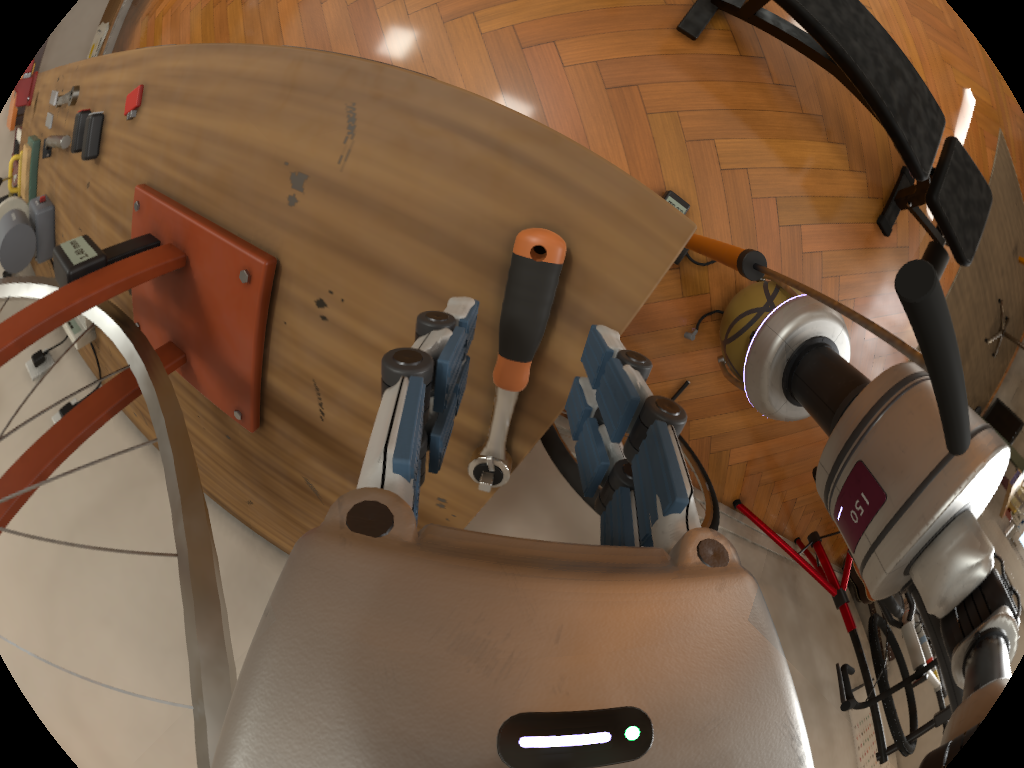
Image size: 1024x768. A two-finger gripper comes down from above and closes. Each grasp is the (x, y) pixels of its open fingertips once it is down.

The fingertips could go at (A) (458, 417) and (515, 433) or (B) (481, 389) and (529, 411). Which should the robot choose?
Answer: B

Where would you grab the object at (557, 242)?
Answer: [[479, 366], [543, 381]]

